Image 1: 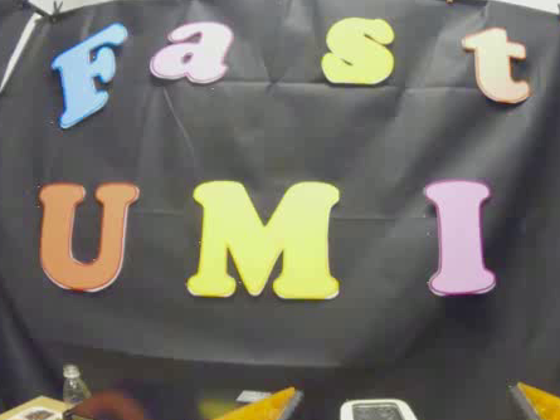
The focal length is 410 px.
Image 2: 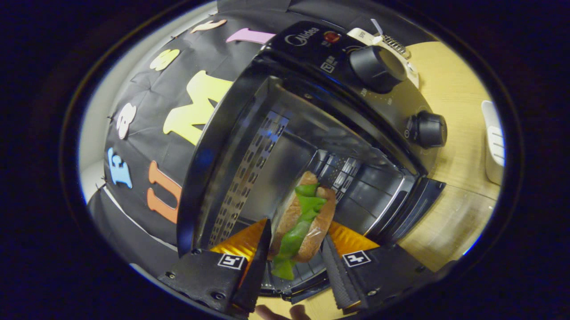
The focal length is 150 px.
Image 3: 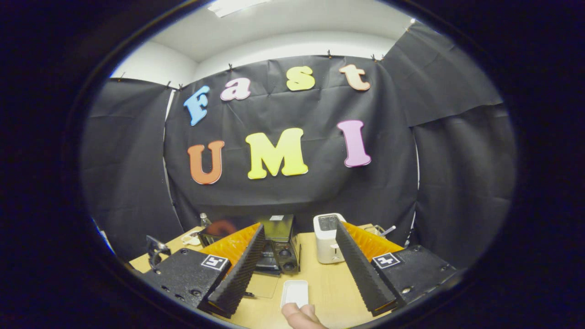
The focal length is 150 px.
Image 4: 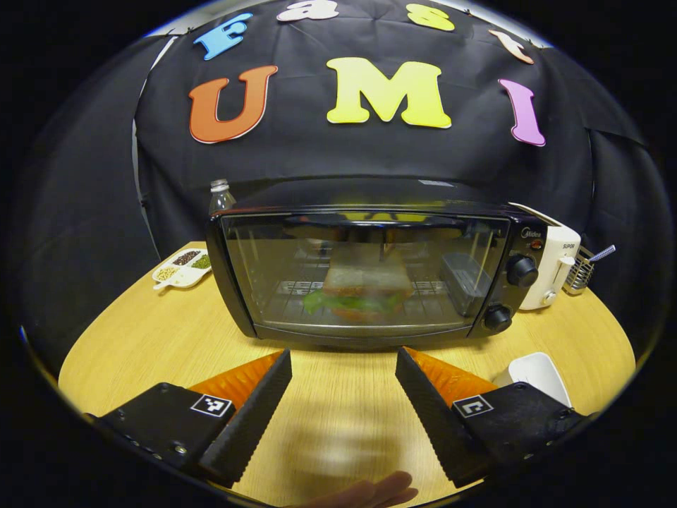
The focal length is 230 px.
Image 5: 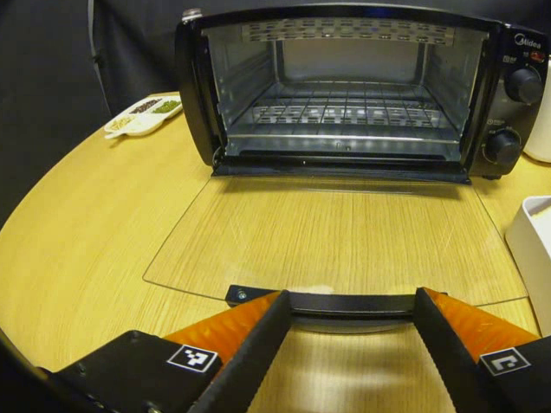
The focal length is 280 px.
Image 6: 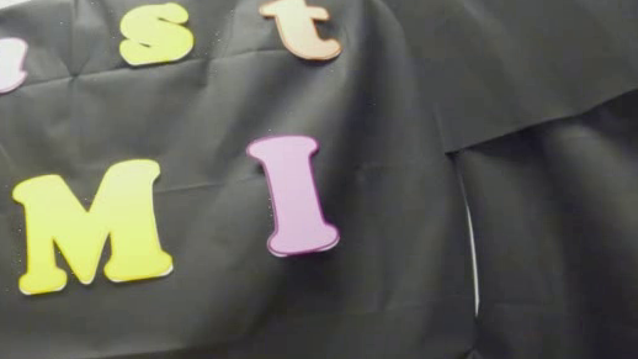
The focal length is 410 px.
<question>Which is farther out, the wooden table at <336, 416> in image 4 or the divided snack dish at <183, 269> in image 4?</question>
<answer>the divided snack dish</answer>
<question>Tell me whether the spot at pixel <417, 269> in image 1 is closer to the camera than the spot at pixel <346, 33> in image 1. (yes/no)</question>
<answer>yes</answer>
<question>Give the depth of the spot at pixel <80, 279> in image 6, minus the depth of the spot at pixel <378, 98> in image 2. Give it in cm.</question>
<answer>65.5cm</answer>
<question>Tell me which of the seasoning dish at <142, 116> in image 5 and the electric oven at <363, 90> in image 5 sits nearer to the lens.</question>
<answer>the electric oven</answer>
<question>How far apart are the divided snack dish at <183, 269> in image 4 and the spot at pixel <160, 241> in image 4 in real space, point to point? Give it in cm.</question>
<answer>38.9cm</answer>
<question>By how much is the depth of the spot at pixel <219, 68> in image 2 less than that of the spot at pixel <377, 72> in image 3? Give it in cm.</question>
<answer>31.3cm</answer>
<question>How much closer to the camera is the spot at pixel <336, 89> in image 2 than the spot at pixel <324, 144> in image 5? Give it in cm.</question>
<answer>20.0cm</answer>
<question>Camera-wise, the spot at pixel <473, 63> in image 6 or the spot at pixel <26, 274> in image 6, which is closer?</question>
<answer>the spot at pixel <26, 274> in image 6</answer>
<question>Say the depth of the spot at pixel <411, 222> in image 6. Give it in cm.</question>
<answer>97.4cm</answer>
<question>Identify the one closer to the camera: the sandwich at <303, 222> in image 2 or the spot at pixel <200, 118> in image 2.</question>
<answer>the sandwich at <303, 222> in image 2</answer>
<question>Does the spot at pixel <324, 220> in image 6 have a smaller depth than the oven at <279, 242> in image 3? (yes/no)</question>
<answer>no</answer>
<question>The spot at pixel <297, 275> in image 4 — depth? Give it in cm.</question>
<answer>19.2cm</answer>
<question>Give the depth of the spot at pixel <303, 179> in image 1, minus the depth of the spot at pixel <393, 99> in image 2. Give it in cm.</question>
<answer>93.8cm</answer>
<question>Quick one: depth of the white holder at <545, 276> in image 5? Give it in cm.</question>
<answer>11.6cm</answer>
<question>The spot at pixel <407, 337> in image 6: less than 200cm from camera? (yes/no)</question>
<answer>yes</answer>
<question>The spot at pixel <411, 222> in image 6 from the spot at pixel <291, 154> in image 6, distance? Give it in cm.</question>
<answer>34.4cm</answer>
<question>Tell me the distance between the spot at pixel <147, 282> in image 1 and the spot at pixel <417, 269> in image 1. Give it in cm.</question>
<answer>66.5cm</answer>
